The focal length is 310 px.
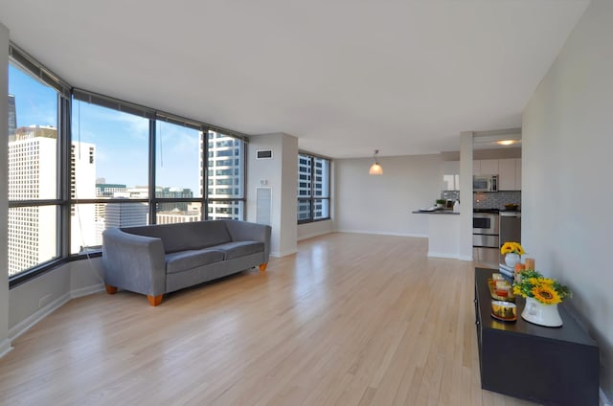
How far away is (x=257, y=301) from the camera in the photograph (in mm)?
3656

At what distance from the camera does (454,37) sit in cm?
246

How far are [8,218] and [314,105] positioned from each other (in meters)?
3.43

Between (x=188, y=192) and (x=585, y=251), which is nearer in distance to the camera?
(x=585, y=251)

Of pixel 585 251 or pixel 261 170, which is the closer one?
pixel 585 251

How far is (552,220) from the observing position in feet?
9.60

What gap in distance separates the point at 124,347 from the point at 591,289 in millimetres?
3453

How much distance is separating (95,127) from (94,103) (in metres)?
0.30

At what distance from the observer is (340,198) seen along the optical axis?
10547 millimetres

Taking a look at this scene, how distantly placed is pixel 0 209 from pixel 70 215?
1454mm

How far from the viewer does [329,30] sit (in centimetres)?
235

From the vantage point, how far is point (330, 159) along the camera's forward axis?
34.0 feet

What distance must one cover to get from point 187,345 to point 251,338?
0.53 meters

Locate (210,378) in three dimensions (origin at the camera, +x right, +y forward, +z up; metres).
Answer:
(-0.66, 2.10, -1.20)

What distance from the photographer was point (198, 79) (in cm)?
341

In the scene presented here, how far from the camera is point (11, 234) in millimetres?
2752

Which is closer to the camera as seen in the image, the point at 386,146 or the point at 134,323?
the point at 134,323

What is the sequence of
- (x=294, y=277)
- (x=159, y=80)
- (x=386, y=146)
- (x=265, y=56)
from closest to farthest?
(x=265, y=56), (x=159, y=80), (x=294, y=277), (x=386, y=146)

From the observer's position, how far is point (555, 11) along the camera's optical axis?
2.11 metres

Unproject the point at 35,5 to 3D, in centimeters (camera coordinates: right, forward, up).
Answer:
(-186, 212, 136)

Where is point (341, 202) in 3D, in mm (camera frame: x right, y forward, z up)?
(1196, 10547, 16)

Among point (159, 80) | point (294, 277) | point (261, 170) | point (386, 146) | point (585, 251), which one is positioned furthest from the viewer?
point (386, 146)

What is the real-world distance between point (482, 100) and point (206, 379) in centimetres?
437
